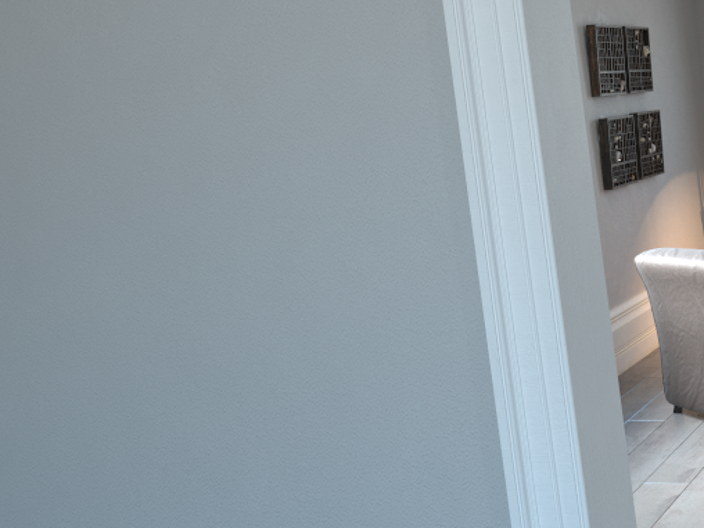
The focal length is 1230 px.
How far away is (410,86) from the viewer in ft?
7.07

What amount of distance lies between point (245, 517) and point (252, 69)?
87 centimetres

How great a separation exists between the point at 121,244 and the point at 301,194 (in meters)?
0.45

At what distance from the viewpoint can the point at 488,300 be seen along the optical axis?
2093 millimetres

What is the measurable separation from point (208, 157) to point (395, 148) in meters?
0.41

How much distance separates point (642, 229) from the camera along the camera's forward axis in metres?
7.50

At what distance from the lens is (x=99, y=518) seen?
269 centimetres

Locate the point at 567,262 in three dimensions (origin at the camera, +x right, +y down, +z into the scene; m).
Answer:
(0.37, 0.00, 2.09)

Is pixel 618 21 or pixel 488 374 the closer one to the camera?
pixel 488 374

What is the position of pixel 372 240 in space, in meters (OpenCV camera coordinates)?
(0.04, -0.04, 2.24)

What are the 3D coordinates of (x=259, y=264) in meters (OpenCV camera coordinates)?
(-0.17, 0.00, 2.38)

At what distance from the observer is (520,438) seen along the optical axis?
6.94 ft

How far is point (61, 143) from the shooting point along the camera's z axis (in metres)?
2.60

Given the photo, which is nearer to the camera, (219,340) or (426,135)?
(426,135)

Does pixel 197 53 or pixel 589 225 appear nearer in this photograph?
pixel 589 225

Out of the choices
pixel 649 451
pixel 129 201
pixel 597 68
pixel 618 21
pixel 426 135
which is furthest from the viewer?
pixel 618 21

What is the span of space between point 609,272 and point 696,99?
2.46 meters

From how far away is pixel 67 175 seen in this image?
2.60m

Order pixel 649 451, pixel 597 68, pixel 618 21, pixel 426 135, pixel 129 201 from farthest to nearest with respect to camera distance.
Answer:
pixel 618 21, pixel 597 68, pixel 649 451, pixel 129 201, pixel 426 135

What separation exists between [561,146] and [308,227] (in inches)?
19.9

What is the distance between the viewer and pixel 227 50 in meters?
2.35

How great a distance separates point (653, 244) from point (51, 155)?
565 cm

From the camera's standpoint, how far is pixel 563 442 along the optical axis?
209 cm
